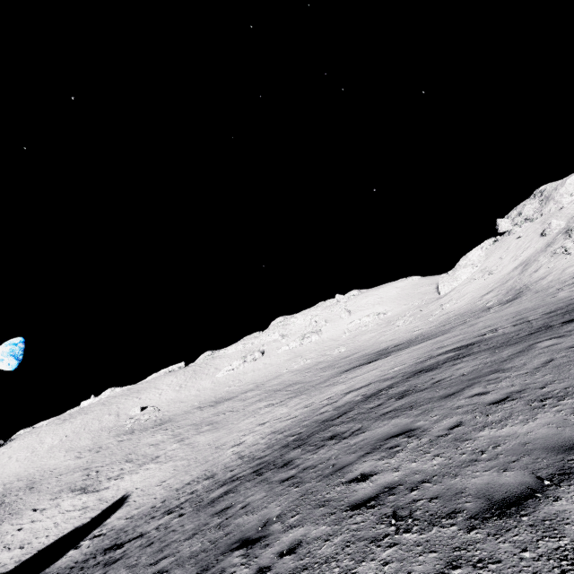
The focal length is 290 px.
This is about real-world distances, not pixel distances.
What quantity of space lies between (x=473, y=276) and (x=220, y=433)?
51.5 metres

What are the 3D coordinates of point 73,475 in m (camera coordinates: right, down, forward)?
(-26.58, 23.56, 35.81)

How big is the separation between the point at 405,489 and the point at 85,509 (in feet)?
110

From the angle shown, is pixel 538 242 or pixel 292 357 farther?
pixel 292 357

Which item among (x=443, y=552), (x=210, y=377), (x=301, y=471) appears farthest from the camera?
(x=210, y=377)

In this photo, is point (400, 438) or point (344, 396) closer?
point (400, 438)

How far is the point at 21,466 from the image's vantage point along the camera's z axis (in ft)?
160

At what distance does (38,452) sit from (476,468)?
73.8m

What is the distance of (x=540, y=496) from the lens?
3.21m

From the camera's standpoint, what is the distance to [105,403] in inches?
2697

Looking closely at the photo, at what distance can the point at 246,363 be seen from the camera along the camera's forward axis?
2781 inches

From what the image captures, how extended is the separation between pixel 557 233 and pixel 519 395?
5229cm

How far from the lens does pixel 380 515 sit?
4.19 meters

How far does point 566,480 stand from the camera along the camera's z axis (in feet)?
10.8

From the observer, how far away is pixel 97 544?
16.7m

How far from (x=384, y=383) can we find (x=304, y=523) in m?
12.4

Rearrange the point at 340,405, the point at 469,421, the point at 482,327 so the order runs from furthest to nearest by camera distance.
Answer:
1. the point at 482,327
2. the point at 340,405
3. the point at 469,421

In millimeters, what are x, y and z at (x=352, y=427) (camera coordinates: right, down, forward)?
(2345, 5063, 10352)

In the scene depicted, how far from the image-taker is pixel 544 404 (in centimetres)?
547

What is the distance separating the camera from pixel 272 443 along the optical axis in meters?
16.4

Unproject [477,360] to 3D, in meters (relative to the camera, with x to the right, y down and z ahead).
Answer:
(7.81, 2.99, 11.76)

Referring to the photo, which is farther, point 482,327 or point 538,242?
point 538,242

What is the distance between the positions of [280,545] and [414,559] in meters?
2.50
